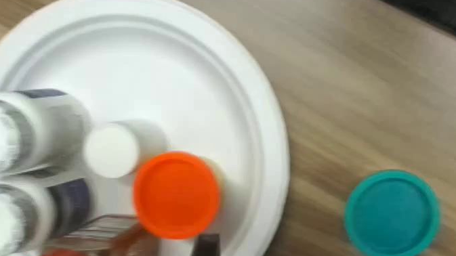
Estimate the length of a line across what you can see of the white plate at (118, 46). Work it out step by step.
True size ≈ 19.8 cm
Opposite edges: (32, 14), (282, 206)
Apparent size = √((282 − 32)² + (206 − 14)²) = 315 px
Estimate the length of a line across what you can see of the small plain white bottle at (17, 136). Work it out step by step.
True size ≈ 4.4 cm
Opposite edges: (14, 91), (20, 171)
Apparent size = √((20 − 14)² + (171 − 91)²) = 80 px
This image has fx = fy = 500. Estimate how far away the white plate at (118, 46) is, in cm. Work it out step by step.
Depth = focal length × true size ÷ apparent size = 500 × 19.8 ÷ 315 = 31.4 cm
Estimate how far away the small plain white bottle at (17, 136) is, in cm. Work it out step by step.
Depth = focal length × true size ÷ apparent size = 500 × 4.4 ÷ 80 = 27.5 cm
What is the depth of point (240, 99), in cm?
31.3
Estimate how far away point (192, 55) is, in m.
0.316
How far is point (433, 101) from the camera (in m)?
0.312
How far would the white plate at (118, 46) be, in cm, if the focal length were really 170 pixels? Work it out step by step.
Depth = focal length × true size ÷ apparent size = 170 × 19.8 ÷ 315 = 10.7 cm
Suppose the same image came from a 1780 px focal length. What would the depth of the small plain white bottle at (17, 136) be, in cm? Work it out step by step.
Depth = focal length × true size ÷ apparent size = 1780 × 4.4 ÷ 80 = 97.9 cm
